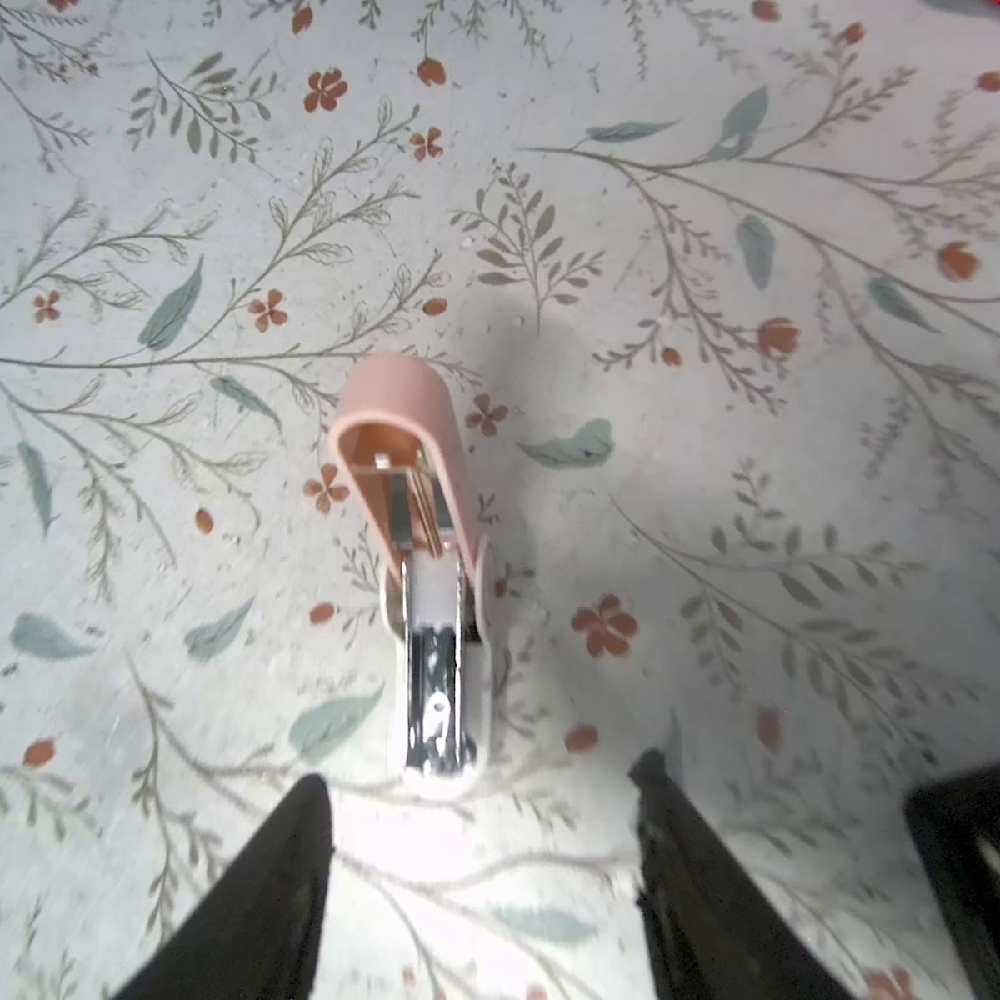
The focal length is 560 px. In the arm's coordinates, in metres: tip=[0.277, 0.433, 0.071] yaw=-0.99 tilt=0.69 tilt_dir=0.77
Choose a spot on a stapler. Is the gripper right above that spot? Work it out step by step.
Stapler: at (416, 563)
Going straight down, the gripper lands at: (515, 727)
Error right in the picture ≈ -0.022 m
Error up in the picture ≈ 0.042 m
Picture right, in the arm's axes = (cos(yaw), sin(yaw)) = (cos(-0.99), sin(-0.99)) = (0.549, -0.836)
Picture up, in the arm's axes = (-sin(yaw), cos(yaw)) = (0.836, 0.549)
Move = error right * picture right + error up * picture up = -0.022 * (0.549, -0.836) + 0.042 * (0.836, 0.549) = (0.023, 0.041) m
Goal = tip + move = (0.277, 0.433) + (0.023, 0.041) = (0.300, 0.474) m
Distance to move = sqrt(0.023^2 + 0.041^2) = 0.047 m
Lined up (within 0.02 m)? 0.047 >= 0.02, so no
